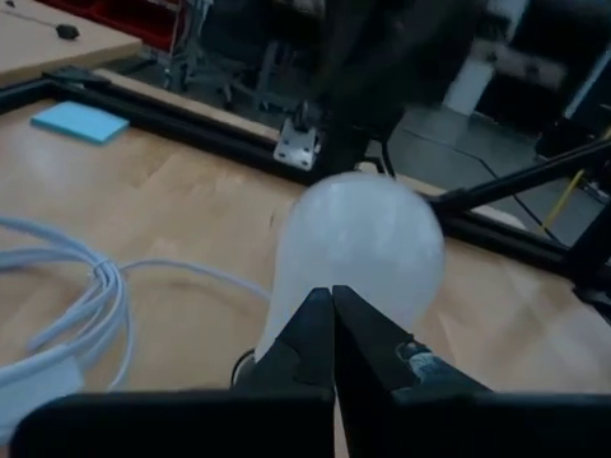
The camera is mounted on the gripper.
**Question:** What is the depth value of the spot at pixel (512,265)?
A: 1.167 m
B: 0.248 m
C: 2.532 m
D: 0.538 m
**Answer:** D

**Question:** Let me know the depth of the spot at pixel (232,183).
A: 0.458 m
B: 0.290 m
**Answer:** A

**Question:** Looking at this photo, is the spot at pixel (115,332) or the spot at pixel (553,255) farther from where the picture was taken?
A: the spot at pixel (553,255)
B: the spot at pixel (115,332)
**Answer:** A

